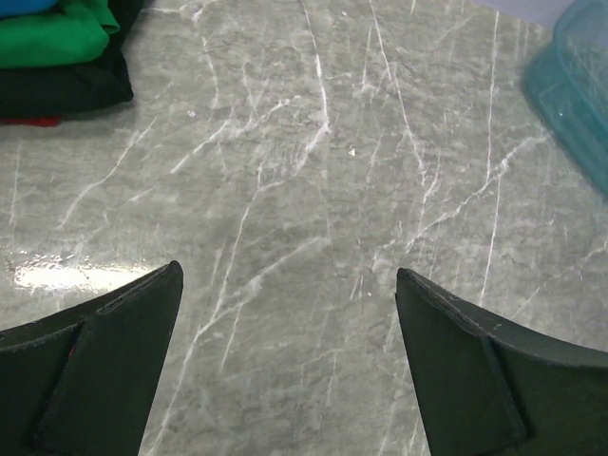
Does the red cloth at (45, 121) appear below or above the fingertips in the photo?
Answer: above
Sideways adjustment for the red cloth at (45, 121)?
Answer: 21.9cm left
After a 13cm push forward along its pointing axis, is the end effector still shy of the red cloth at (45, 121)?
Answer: yes
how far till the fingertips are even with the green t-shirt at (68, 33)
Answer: 19.8cm
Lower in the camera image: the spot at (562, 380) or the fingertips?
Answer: the spot at (562, 380)
